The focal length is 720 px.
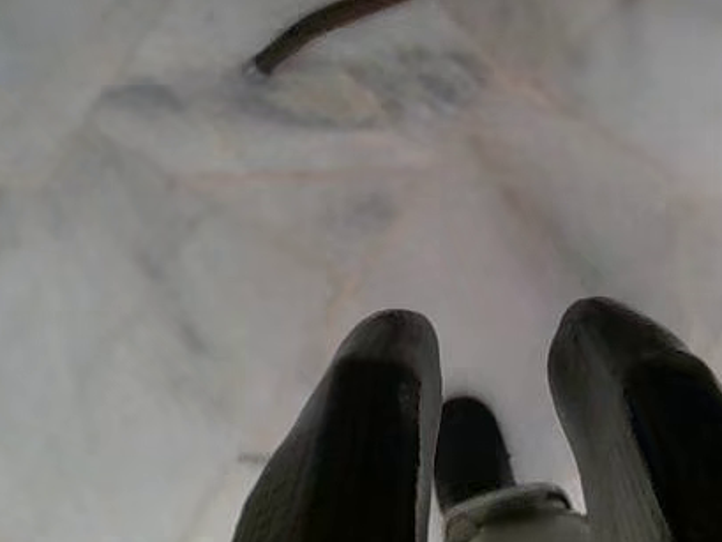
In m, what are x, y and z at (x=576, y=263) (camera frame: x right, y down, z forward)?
(0.204, -0.006, 0.662)

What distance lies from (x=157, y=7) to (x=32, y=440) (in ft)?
1.519

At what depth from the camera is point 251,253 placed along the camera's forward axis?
0.715 m

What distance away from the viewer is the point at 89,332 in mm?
735

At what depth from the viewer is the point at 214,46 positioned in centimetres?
76.4

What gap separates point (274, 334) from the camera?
2.297ft

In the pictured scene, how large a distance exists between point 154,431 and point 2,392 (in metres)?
0.160

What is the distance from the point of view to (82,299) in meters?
0.742

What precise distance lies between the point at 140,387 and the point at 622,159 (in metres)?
0.513

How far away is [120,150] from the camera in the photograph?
764 millimetres

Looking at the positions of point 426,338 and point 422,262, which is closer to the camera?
point 426,338

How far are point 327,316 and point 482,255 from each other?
159mm

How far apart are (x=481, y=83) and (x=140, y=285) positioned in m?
0.388

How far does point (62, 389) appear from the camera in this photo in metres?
0.732

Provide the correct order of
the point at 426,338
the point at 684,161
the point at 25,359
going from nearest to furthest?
1. the point at 426,338
2. the point at 684,161
3. the point at 25,359

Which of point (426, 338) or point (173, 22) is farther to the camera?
point (173, 22)

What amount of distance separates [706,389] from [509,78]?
2.197 feet

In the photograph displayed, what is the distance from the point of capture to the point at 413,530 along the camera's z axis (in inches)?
2.57

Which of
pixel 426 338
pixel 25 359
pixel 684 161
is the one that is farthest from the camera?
pixel 25 359

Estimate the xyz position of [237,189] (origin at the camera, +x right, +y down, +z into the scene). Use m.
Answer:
(-0.119, -0.079, 0.728)

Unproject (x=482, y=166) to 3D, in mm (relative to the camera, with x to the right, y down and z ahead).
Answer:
(118, -100, 689)

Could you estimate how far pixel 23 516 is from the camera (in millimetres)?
720

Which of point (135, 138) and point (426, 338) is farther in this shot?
point (135, 138)
